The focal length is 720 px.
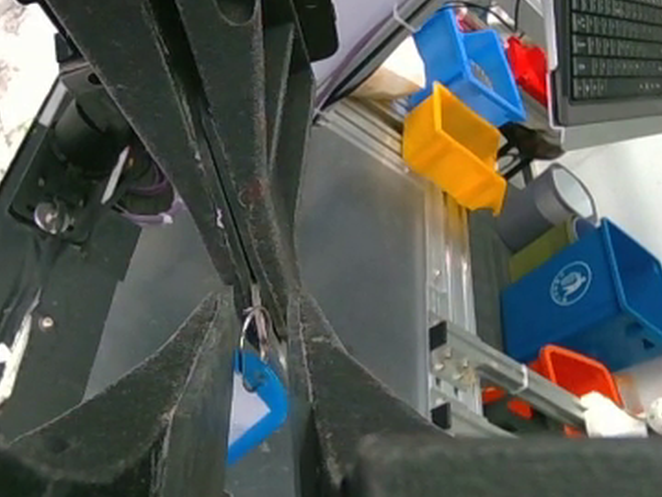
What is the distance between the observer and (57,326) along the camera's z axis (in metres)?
0.568

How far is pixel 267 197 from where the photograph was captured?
15.6 centimetres

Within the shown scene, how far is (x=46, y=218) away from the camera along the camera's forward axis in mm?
604

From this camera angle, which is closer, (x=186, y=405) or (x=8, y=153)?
(x=186, y=405)

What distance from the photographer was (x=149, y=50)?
14.0 centimetres

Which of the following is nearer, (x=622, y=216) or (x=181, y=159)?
(x=181, y=159)

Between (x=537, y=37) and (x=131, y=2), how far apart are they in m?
0.775

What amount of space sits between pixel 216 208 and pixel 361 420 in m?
0.082

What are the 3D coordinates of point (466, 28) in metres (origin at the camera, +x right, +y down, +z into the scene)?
(0.273, -0.447, 1.461)

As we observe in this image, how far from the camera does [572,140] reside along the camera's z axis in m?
0.666

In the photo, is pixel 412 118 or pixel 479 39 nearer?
pixel 412 118

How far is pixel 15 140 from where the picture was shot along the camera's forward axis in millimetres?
627

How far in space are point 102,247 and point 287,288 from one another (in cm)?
50.8

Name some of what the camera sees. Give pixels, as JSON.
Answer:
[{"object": "thin metal ring", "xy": [252, 319]}, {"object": "tag", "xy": [258, 398]}]

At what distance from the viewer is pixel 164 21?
14.1cm

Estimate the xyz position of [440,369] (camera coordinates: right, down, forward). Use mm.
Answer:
(127, 141, 861)

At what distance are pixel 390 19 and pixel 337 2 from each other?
0.225 feet

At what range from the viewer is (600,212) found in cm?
288.2
